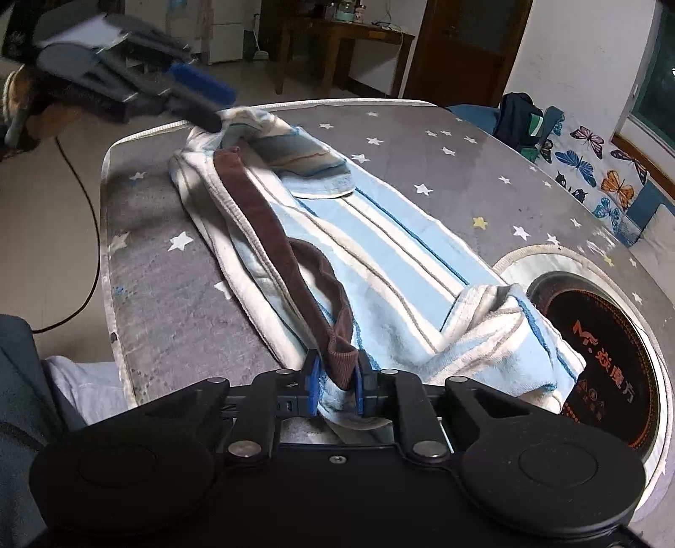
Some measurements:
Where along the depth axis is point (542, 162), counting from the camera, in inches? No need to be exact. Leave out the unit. 51
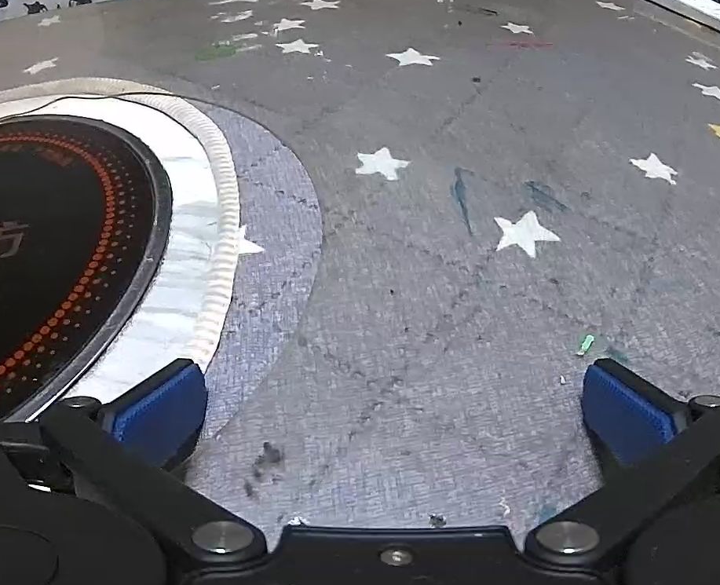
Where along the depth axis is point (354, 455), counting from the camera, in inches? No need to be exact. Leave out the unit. 6
